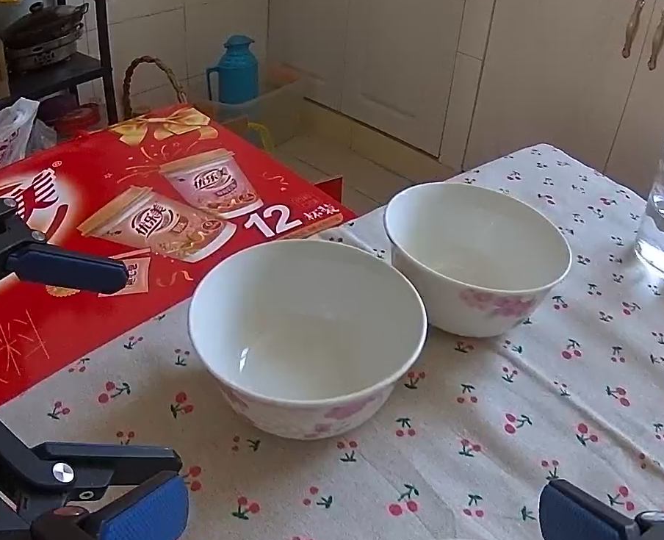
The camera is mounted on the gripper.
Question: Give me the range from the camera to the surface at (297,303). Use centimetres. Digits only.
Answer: 29.0

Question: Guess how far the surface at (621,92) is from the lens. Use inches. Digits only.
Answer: 40.1

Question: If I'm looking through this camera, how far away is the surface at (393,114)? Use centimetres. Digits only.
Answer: 155.9

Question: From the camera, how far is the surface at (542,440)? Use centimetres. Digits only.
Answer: 25.8

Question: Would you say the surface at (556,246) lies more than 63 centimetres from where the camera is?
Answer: No

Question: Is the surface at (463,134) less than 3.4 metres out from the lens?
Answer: Yes

